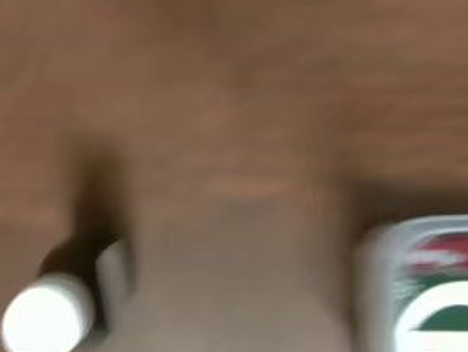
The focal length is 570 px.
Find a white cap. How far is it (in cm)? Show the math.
Location: (48, 315)
Opposite edges: (20, 293), (74, 347)
Span in the image = sqrt((74 - 20)^2 + (347 - 293)^2) = 76 px
Real span: about 3.0 cm
Distance from the camera = focal length * real span / span in the image = 570 * 3.0 / 76 = 22.5 cm
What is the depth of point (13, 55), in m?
0.338
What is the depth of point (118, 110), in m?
0.334
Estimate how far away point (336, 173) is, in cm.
32.7
